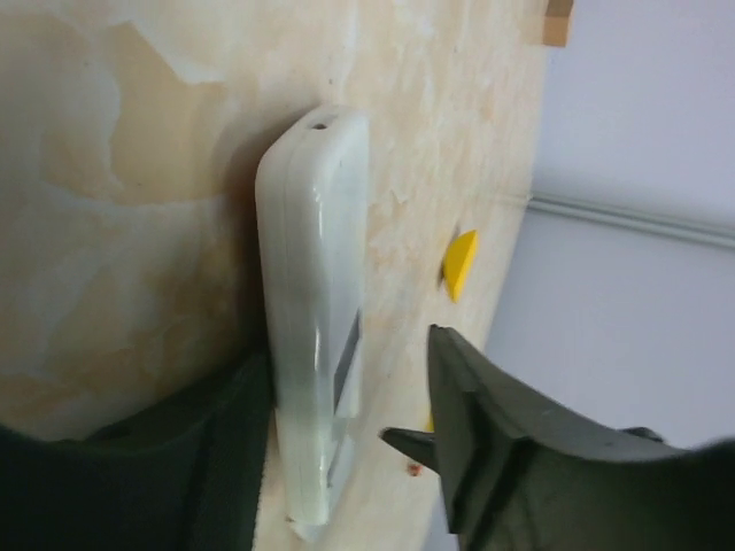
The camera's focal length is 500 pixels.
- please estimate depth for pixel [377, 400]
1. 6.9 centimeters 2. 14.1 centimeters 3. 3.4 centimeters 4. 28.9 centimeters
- 4
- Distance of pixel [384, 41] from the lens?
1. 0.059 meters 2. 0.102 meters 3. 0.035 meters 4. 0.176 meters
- 4
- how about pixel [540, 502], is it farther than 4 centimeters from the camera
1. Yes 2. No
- 1
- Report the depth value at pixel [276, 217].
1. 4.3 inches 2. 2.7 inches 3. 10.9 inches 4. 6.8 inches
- 1
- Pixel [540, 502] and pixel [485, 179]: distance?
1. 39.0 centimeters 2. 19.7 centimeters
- 1
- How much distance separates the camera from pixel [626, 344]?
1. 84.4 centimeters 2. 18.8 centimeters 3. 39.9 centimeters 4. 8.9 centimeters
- 1
